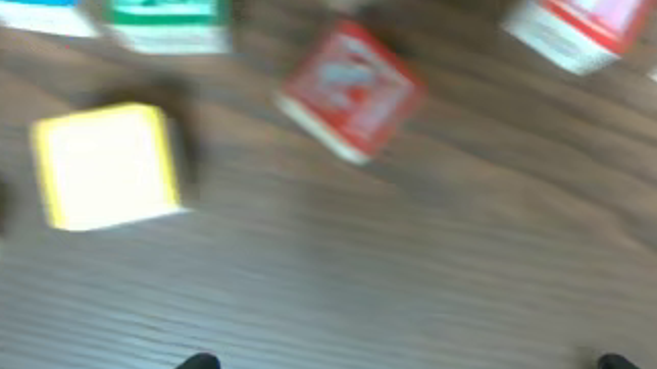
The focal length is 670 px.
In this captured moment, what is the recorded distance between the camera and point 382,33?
0.737 feet

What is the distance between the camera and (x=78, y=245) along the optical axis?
0.216 m

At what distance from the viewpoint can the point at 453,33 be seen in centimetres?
22.6

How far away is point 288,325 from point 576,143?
117mm

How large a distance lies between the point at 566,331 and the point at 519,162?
0.199ft

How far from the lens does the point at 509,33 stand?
0.227 m

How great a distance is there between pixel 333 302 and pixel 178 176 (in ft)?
0.211

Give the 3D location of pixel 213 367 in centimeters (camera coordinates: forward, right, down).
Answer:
(9.5, -1.6, 2.5)

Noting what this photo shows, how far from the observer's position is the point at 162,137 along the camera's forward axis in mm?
191

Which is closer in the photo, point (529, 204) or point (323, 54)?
point (323, 54)

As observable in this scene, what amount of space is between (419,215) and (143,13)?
10.6 centimetres

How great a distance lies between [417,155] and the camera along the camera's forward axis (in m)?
0.223

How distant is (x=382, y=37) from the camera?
0.225 meters

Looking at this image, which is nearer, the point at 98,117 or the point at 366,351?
the point at 98,117

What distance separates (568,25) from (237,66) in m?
0.107

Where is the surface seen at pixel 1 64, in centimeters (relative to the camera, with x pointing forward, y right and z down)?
(21.8, -10.2, -3.8)

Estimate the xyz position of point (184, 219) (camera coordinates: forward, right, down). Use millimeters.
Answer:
(218, -45, 11)

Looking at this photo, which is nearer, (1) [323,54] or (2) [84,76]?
(1) [323,54]

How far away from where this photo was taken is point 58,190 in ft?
0.612

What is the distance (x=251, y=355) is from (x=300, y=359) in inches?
0.61

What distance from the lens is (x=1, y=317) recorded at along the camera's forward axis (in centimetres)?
21.4
